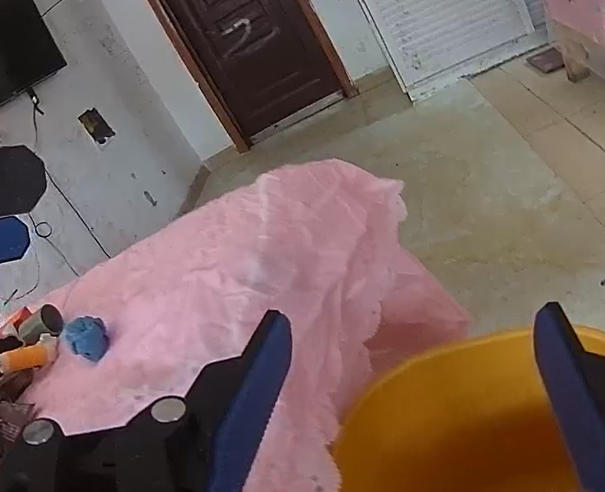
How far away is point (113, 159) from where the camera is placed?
232.6cm

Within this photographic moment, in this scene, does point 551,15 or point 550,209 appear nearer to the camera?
point 550,209

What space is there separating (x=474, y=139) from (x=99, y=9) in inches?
95.72

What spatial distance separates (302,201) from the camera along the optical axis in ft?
1.175

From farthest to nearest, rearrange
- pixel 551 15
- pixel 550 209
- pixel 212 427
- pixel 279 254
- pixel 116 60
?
pixel 116 60, pixel 551 15, pixel 550 209, pixel 279 254, pixel 212 427

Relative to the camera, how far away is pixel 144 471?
0.067 meters

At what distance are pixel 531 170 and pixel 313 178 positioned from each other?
4.252 feet

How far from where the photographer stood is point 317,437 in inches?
9.10

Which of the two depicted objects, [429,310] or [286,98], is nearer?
[429,310]

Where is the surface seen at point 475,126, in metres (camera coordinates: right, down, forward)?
(0.724, -0.508, 1.850)

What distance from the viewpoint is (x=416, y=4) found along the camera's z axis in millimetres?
2082

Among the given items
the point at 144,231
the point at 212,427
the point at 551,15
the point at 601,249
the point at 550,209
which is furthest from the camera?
the point at 144,231

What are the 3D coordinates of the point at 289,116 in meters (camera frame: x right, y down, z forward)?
(-0.101, -0.864, 3.087)

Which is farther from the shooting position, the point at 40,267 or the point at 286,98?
the point at 286,98

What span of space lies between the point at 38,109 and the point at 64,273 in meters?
0.762

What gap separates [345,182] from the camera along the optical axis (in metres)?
0.408

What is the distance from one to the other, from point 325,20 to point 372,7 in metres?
0.666

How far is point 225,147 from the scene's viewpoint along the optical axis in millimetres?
3227

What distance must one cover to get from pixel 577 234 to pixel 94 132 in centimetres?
221.2

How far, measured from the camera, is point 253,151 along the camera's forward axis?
310.3 centimetres

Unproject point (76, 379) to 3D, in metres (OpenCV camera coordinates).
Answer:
(-0.172, 0.100, 0.312)

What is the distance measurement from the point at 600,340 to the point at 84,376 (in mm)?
346

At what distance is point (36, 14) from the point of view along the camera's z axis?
1.867 meters
